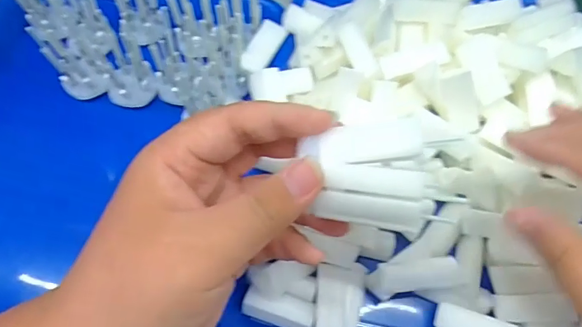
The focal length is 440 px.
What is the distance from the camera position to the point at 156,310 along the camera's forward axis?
6.46 inches

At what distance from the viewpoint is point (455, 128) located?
0.998ft

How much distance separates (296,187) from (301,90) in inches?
5.76

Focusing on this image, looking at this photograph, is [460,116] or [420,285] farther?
[460,116]

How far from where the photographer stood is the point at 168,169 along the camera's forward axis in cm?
19.4

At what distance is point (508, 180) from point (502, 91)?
0.061 meters

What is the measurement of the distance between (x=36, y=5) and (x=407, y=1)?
28.8 cm

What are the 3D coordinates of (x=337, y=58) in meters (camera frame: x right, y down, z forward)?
(0.034, -0.078, 0.326)

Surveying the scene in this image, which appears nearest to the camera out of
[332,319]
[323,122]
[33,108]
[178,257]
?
[178,257]

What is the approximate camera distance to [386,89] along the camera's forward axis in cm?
30.2

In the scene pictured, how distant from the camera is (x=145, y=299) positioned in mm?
161

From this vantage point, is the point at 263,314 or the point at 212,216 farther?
the point at 263,314

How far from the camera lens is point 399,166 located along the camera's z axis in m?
0.304

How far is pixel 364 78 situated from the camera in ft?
0.978

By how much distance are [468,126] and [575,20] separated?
4.53 inches

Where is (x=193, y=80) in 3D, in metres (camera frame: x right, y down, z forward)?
(-0.075, -0.064, 0.340)

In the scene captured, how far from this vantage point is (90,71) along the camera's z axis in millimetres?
342

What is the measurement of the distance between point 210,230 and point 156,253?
0.88 inches

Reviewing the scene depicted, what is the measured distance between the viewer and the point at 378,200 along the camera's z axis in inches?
7.46

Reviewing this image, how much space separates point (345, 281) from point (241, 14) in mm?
215

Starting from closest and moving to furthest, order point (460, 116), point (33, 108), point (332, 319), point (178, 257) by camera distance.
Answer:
point (178, 257) < point (332, 319) < point (460, 116) < point (33, 108)

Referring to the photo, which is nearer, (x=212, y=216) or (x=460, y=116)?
(x=212, y=216)

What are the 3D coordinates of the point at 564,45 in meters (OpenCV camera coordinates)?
(0.193, -0.084, 0.311)
